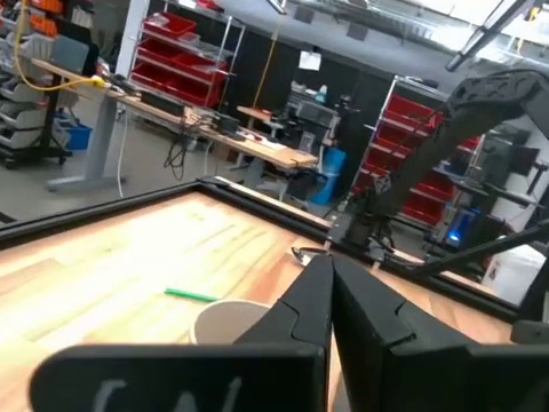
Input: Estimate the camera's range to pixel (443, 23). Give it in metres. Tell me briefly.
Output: Estimated at 3.99 m.
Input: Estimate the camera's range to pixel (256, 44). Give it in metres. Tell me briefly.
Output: Estimated at 4.28 m.
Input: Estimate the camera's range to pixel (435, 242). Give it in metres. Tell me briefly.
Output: Estimated at 3.33 m.
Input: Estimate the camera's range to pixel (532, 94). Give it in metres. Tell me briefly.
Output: Estimated at 0.44 m.
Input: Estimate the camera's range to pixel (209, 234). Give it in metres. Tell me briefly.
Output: Estimated at 0.64 m.
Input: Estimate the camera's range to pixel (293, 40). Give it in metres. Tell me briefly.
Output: Estimated at 4.25 m.
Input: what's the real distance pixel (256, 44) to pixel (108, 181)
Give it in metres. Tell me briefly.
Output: About 2.37 m, straight-line.
